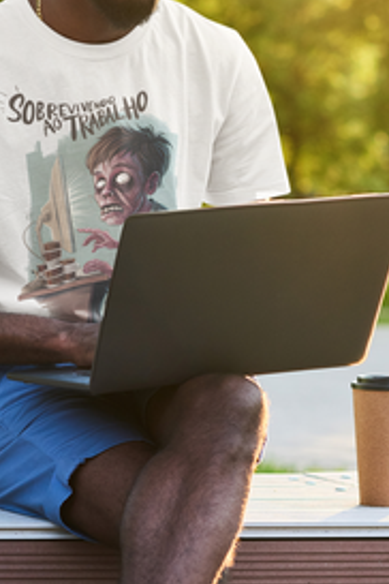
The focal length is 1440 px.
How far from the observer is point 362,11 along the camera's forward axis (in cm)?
2511

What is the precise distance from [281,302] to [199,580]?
18.5 inches

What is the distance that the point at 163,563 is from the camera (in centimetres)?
223

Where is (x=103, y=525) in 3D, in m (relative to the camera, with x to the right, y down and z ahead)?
(-0.15, 0.39, 2.39)

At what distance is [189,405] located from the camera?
242 cm

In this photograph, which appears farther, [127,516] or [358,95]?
[358,95]

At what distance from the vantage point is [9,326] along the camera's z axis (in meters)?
2.54

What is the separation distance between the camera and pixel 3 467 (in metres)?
2.57

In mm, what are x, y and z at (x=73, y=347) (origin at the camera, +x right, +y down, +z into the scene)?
(-211, 97, 2515)

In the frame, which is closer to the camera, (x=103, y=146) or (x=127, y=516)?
(x=127, y=516)

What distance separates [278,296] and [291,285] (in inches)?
1.1

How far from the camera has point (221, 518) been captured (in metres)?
2.29

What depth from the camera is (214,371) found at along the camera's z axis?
2452mm

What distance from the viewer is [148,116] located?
279 centimetres

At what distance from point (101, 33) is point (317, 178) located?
3038 cm

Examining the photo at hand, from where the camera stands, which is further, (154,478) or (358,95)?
(358,95)

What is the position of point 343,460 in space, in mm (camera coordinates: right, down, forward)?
(703, 800, 6799)

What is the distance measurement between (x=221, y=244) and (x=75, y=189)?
0.54m

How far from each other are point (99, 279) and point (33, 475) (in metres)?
0.42

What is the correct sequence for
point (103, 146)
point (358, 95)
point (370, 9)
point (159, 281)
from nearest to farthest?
point (159, 281) → point (103, 146) → point (370, 9) → point (358, 95)

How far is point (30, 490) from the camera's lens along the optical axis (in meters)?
2.51

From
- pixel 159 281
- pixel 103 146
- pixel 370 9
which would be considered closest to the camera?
pixel 159 281

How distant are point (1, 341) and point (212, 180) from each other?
661 millimetres
